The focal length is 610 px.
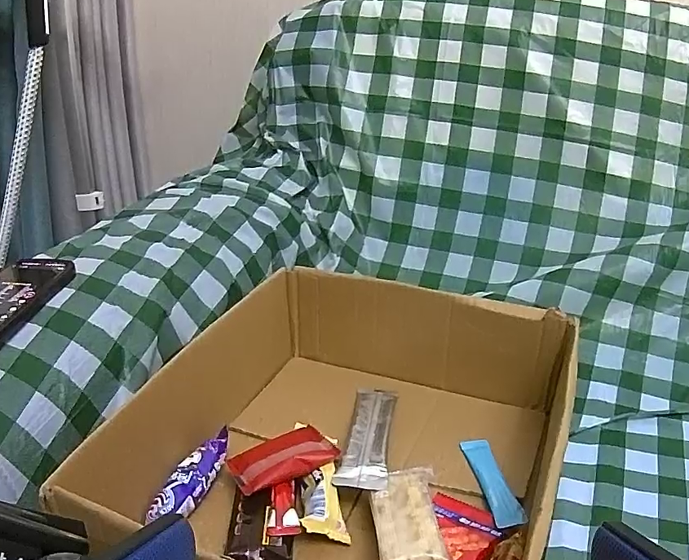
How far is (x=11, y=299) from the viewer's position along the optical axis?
436mm

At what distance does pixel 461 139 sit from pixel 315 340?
0.342 m

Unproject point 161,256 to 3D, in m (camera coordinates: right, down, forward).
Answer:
(-0.172, -0.026, 0.559)

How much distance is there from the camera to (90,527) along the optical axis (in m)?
0.294

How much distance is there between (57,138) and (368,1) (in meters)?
0.515

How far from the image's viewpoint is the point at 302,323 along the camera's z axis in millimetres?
589

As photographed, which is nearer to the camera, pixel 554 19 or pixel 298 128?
pixel 554 19

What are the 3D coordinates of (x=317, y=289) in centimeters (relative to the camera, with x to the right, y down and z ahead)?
(-2.5, 0.9, 56.8)

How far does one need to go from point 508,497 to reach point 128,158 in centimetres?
96.7

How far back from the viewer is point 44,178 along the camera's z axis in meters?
0.899

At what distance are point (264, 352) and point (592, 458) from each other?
312mm

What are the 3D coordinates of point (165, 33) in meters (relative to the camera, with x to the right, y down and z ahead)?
(-0.338, -0.472, 1.056)

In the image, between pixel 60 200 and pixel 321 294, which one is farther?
pixel 60 200

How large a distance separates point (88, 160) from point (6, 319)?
0.578m

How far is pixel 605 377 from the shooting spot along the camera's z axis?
0.600 metres

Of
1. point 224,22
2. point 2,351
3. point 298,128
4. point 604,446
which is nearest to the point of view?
point 2,351

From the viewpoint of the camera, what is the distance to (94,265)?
20.38 inches

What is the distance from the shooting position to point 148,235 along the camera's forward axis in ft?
1.911

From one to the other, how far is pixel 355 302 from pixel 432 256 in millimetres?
242

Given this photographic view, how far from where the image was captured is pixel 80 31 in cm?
91.9

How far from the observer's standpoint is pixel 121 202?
1102 mm

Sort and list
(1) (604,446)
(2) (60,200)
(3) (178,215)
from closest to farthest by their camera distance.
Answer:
(1) (604,446)
(3) (178,215)
(2) (60,200)

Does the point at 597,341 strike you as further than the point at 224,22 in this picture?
No
